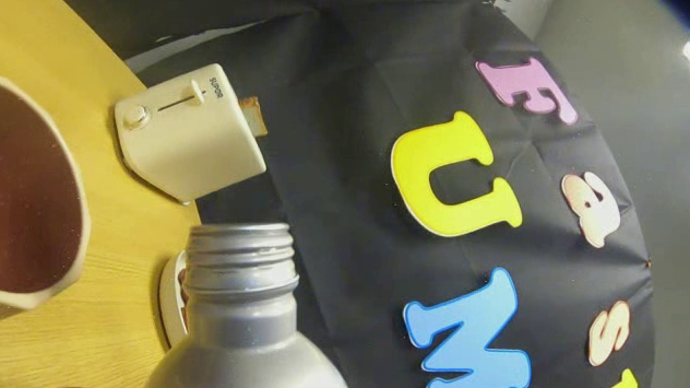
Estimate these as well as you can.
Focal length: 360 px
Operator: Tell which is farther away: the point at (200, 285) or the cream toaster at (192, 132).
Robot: the cream toaster at (192, 132)
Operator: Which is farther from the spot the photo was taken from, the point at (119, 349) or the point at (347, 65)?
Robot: the point at (347, 65)
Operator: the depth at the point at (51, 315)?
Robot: 0.145 metres
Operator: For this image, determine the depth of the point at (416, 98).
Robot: 0.894 metres
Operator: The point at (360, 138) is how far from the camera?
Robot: 0.832 metres
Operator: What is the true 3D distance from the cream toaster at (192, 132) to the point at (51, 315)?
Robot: 0.272 metres
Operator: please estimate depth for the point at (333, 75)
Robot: 0.892 metres
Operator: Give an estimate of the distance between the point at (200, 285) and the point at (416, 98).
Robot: 0.903 metres
